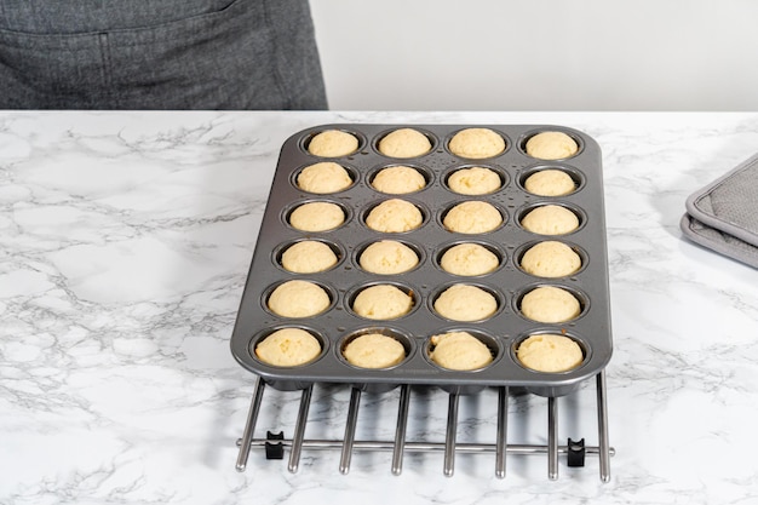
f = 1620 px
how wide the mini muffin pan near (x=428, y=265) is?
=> 27.8 cm
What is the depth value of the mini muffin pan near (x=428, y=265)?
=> 126.2 cm
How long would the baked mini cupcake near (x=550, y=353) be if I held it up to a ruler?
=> 4.8 cm
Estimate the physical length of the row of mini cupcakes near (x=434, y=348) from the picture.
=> 24.5 cm
